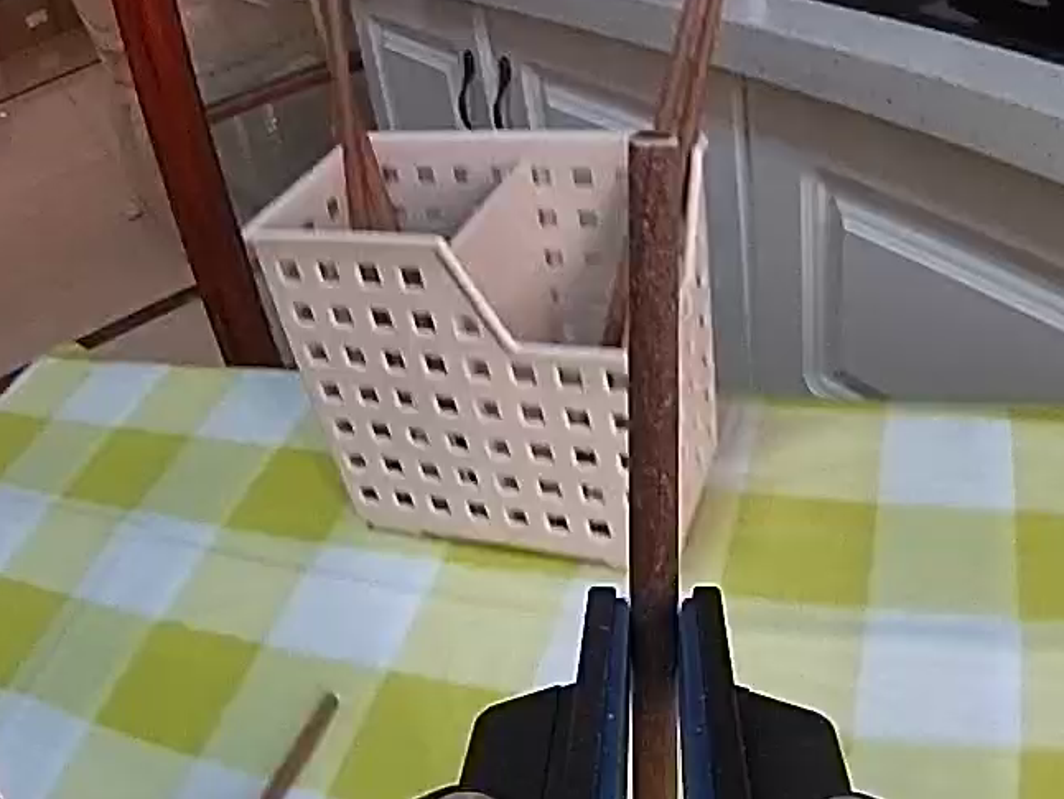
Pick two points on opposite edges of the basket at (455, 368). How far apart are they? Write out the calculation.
Real span ≈ 16.1 cm
Edge pixels: (434, 134), (439, 536)
Span in the image = √((439 - 434)² + (536 - 134)²) = 402 px
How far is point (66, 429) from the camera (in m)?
0.51
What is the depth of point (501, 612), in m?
0.38
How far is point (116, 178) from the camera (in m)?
2.88
